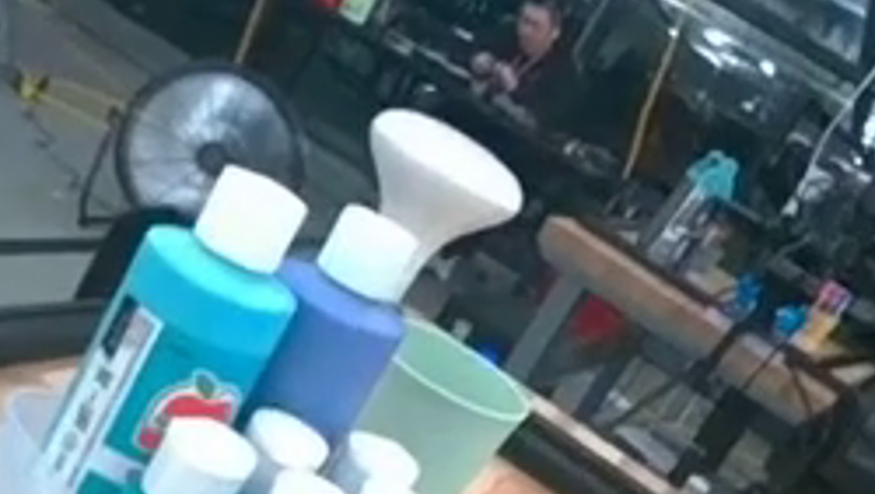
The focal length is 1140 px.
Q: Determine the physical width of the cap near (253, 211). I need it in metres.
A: 0.027 metres.
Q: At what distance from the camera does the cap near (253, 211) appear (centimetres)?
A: 32.9 centimetres.
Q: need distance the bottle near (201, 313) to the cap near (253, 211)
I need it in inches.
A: 1.3 inches.
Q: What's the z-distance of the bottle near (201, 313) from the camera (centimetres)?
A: 32.5 centimetres.
